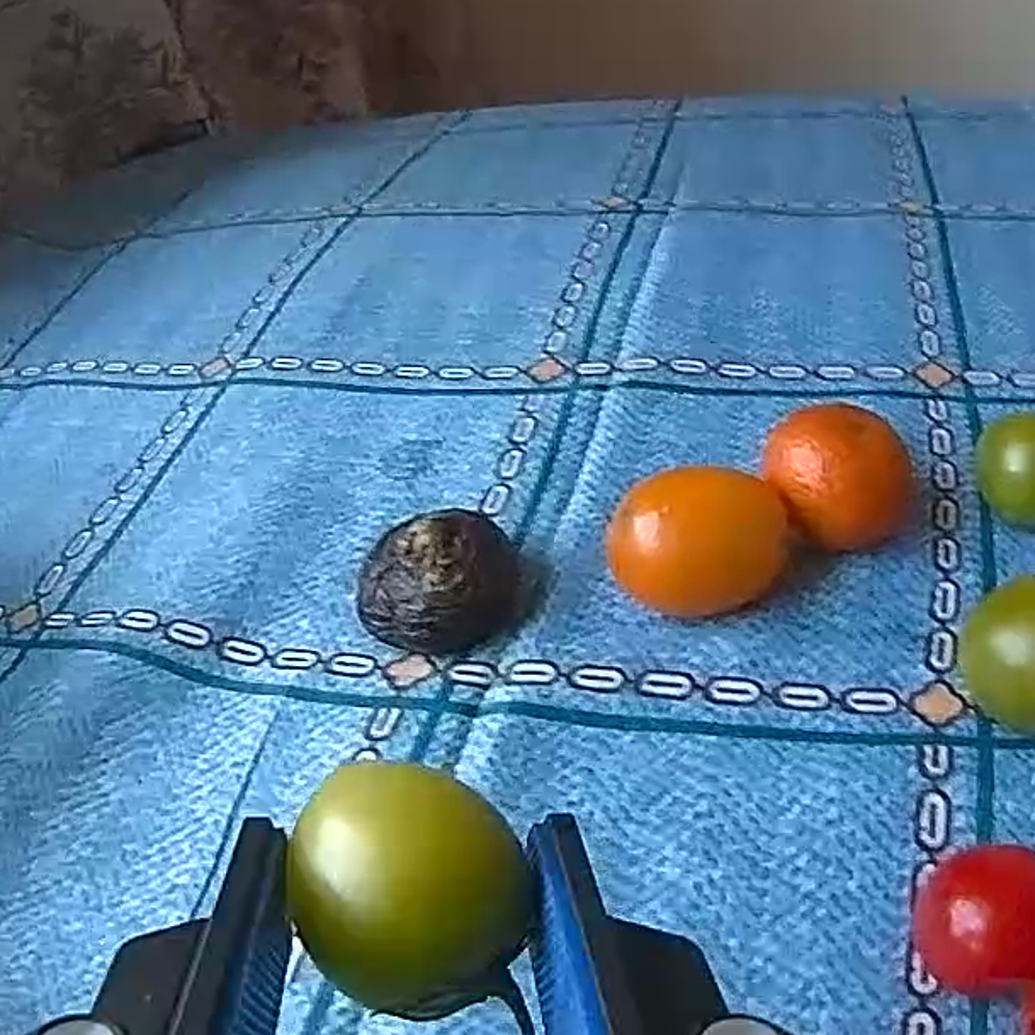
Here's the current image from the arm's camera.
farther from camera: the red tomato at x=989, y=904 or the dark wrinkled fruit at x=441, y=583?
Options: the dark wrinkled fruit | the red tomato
the dark wrinkled fruit
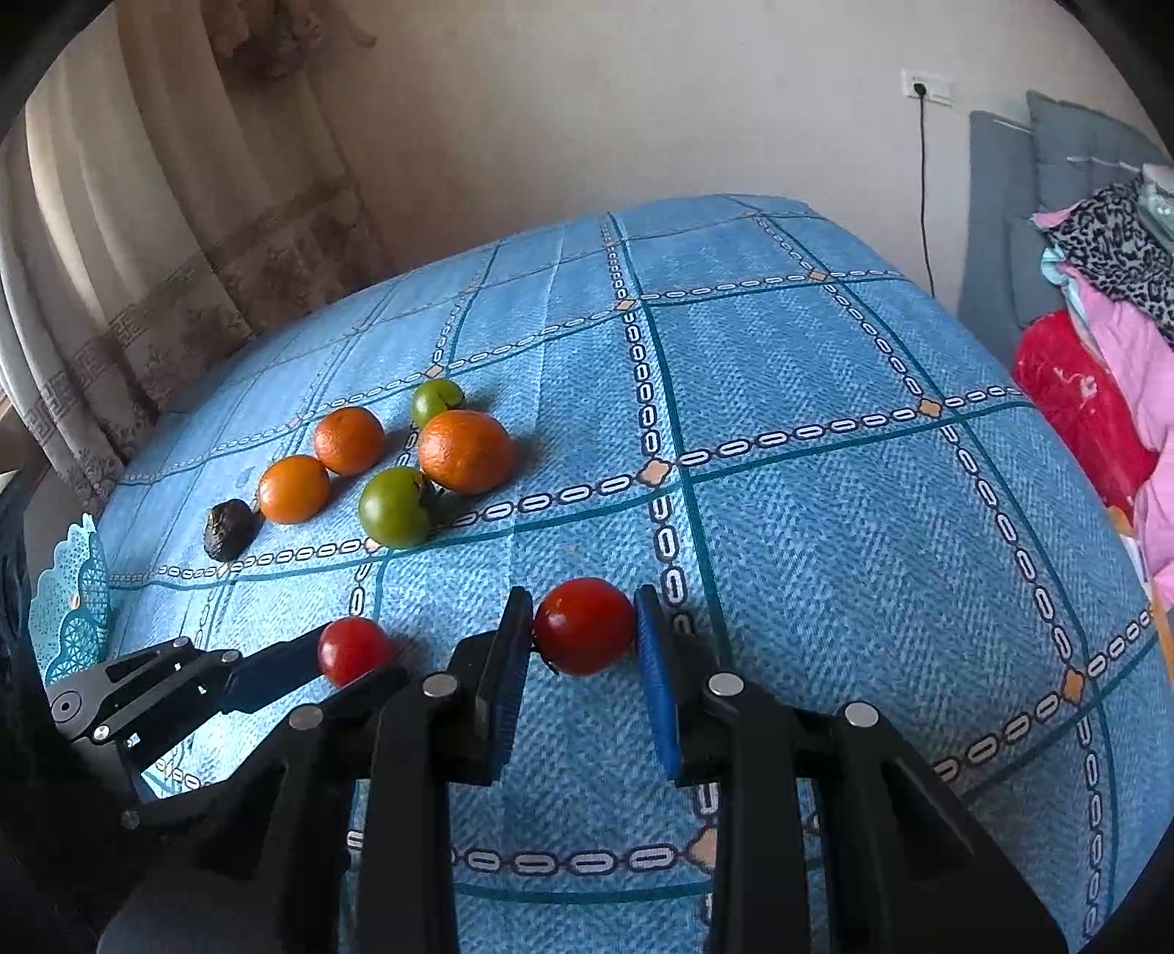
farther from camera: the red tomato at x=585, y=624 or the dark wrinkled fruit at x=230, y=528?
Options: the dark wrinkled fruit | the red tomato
the dark wrinkled fruit
